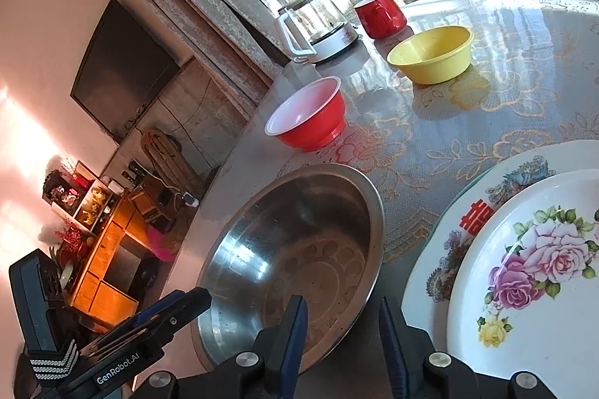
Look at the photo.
(1) Grasp planning: width of the red bowl at [310, 118]? Answer in a sentence.
Solution: Measured across, the red bowl at [310, 118] comes to 3.5 in.
(2) Distance of the patterned plate at [432, 278] from the lens? Answer in a sentence.
Solution: The patterned plate at [432, 278] sits 5.6 in from the camera.
(3) Who's farther from the camera here, the steel bowl at [307, 237] or the red bowl at [310, 118]? Answer in a sentence.
Solution: Of the steel bowl at [307, 237] and the red bowl at [310, 118], the one with the larger depth is the red bowl.
